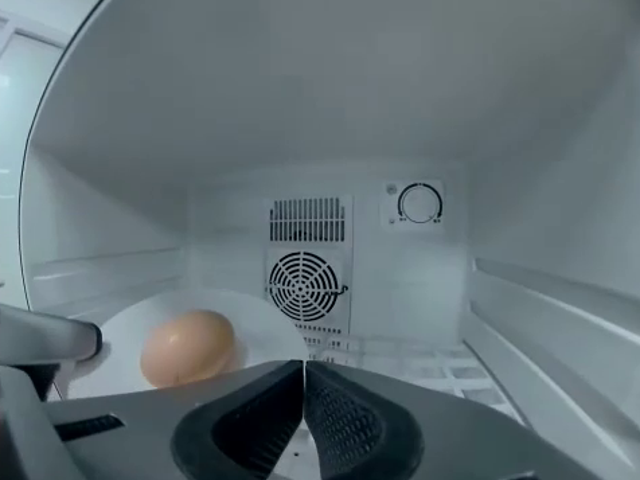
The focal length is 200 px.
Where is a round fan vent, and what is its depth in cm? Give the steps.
Location: (304, 284)
Opposite edges: (278, 260), (329, 311)
Span in pixels = sqrt((329 - 278)^2 + (311 - 260)^2) = 72 px
Real span ≈ 8.3 cm
Distance from the camera = focal length * real span / span in pixels = 200 * 8.3 / 72 = 23.1 cm
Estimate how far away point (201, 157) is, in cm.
17.6
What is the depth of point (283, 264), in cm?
23.4
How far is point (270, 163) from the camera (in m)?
0.203
